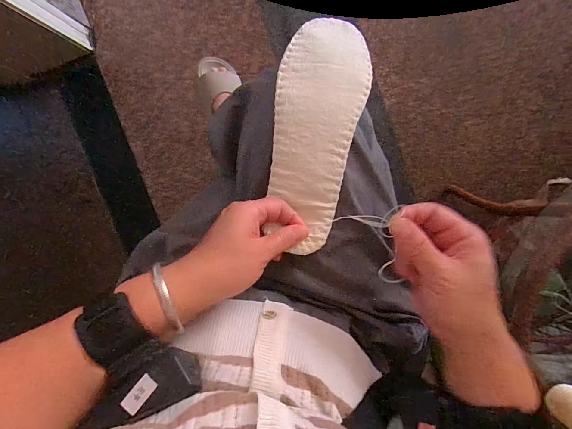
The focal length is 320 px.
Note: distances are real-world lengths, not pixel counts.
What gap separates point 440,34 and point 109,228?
1113 millimetres

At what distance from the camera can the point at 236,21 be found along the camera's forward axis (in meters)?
0.865

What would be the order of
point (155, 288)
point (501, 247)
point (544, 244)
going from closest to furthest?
point (155, 288) → point (544, 244) → point (501, 247)

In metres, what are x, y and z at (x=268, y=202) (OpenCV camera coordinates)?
(-0.015, -0.011, 0.289)

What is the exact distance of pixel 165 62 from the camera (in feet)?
3.004

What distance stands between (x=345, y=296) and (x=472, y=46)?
0.857 meters

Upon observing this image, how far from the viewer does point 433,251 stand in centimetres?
23.9

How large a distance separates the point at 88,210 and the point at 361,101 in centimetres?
97.7

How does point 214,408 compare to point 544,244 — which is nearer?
point 214,408

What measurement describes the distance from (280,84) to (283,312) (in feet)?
0.680

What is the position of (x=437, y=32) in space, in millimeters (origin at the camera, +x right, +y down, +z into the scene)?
(398, -479, 855)

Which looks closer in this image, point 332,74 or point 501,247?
point 332,74

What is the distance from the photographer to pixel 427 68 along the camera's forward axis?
2.882 ft

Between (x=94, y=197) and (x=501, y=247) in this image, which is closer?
(x=501, y=247)

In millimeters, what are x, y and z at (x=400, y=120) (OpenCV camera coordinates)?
(322, -263, 911)

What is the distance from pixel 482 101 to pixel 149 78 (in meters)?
0.917

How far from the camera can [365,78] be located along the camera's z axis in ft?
1.017

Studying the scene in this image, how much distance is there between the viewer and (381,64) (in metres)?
0.938

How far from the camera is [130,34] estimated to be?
90.5cm

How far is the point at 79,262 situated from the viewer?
99.6 cm

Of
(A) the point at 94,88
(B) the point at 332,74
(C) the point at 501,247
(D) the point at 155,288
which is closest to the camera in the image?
(D) the point at 155,288

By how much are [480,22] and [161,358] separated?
1.034 meters

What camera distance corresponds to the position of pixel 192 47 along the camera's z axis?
909mm
